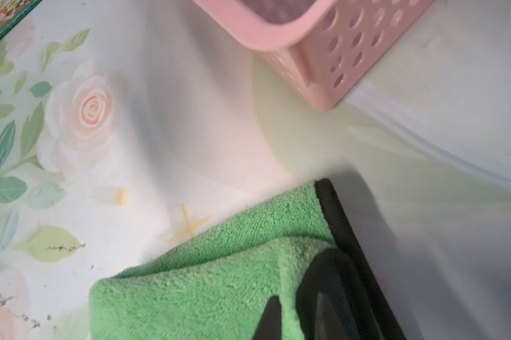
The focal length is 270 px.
find the forward offset of the dishcloth near (196, 301) from the fingertips along the approach axis
No need to be exact. Tell me briefly. -> 3cm from the fingertips.
In which lateral direction, left or right, does the dishcloth near (196, 301) sit relative to the gripper? Tell me briefly. -> Easy: left.
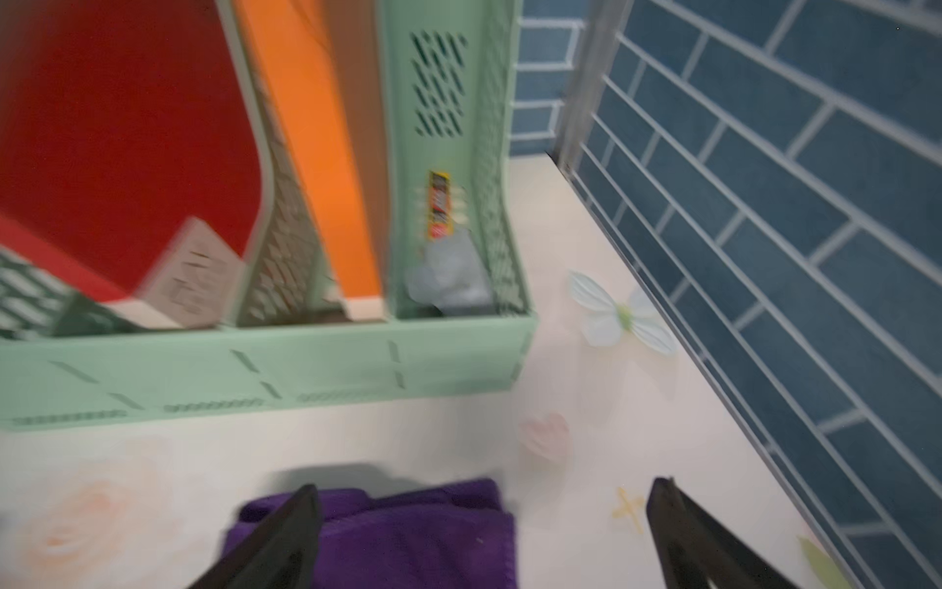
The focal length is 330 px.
find the forward offset of the purple cloth near (407, 536) from the fingertips along the approach axis
No need to be exact. Tell me briefly. -> 5cm from the fingertips.
In which lateral direction, left or right, does the green file organizer near (305, 367) sit relative to the gripper? Tell me briefly. -> Easy: left.
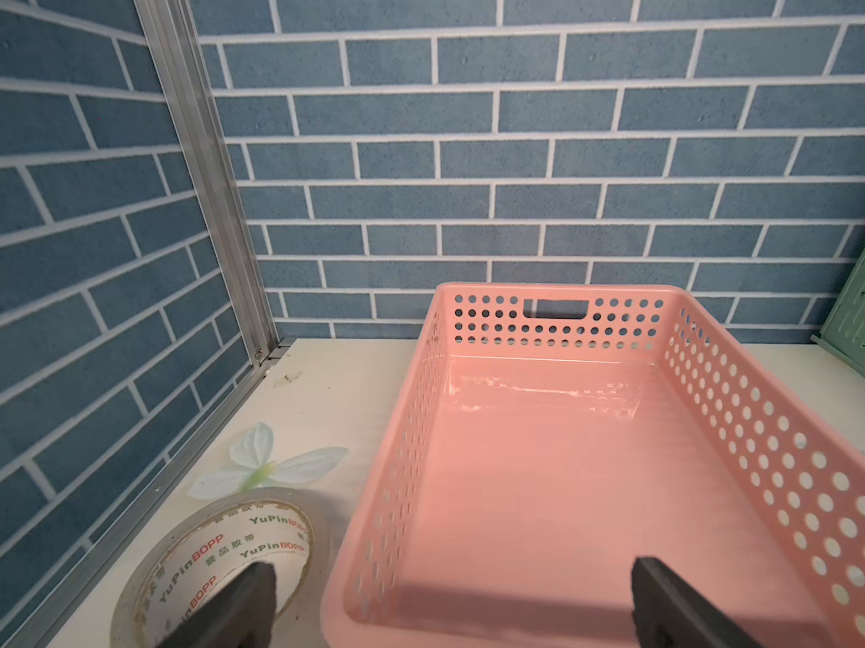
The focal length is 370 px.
find the forward offset of the pink basket near (739, 437) from the fingertips along the approach axis
No need to be exact. Tell me briefly. -> 15cm from the fingertips.
In which lateral direction, left or right, does the pink basket near (739, 437) sit relative to the gripper? Tell me briefly. -> Easy: right.
